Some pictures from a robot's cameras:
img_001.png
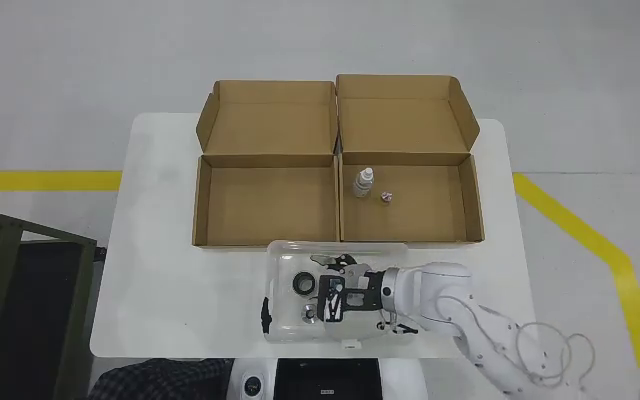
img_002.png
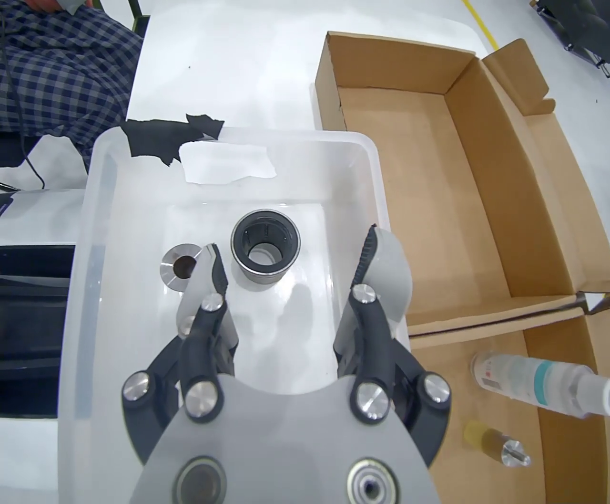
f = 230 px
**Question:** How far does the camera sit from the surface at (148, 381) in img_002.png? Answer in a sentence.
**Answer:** That's 0.068 m.

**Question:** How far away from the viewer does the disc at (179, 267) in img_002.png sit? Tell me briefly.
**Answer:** 0.179 m, roughly.

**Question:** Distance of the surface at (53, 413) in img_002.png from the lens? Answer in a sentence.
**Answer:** The surface at (53, 413) in img_002.png sits about 0.355 m away.

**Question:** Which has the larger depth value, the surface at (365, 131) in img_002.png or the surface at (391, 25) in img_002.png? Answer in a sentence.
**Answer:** It's the surface at (391, 25) in img_002.png.

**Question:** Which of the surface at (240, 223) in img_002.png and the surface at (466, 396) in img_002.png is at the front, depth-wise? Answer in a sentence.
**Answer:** The nearer one is the surface at (240, 223) in img_002.png.

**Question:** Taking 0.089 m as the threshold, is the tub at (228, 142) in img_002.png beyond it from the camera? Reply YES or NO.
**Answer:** YES

